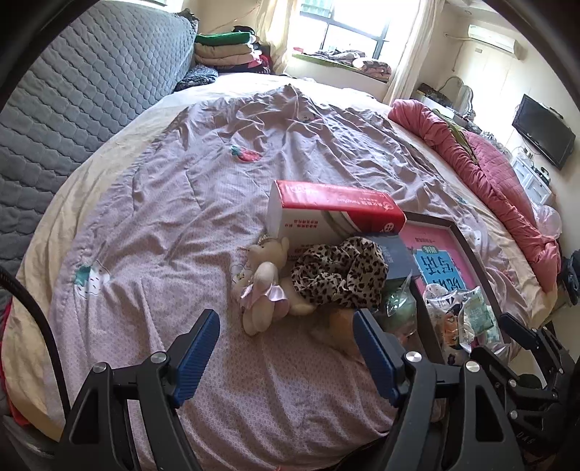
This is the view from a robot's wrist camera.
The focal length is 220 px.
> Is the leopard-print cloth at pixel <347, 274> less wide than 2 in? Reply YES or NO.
NO
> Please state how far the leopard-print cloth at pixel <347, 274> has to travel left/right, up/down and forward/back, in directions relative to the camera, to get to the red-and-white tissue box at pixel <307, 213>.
left by 1.7 in; up by 2.6 in; forward by 0.4 in
